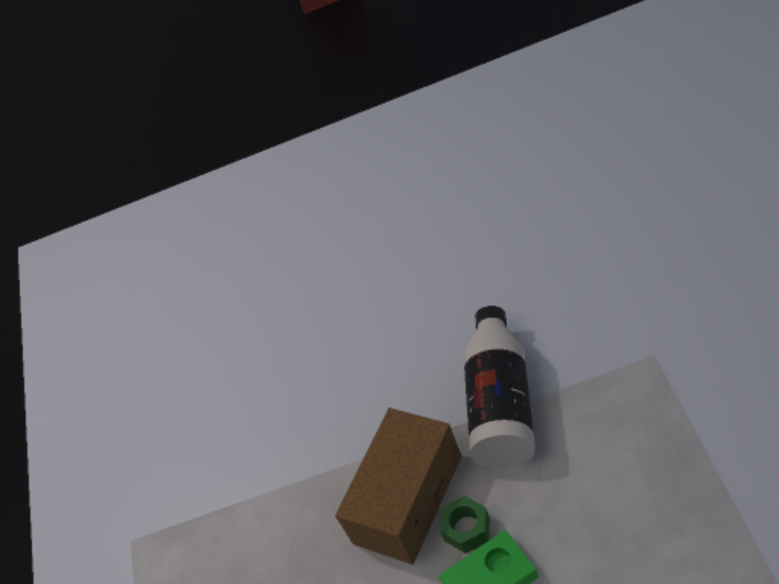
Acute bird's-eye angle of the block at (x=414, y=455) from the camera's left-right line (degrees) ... 65°
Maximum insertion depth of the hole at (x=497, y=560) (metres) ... 0.009 m
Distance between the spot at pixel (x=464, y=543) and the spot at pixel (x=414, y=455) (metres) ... 0.085 m
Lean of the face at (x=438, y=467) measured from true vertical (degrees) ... 1°
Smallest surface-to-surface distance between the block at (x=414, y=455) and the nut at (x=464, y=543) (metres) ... 0.011 m
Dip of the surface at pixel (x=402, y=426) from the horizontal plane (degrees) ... 0°
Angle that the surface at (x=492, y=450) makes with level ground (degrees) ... 90°
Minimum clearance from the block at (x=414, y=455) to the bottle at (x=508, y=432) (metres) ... 0.012 m
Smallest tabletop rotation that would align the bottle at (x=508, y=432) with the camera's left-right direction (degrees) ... 90°
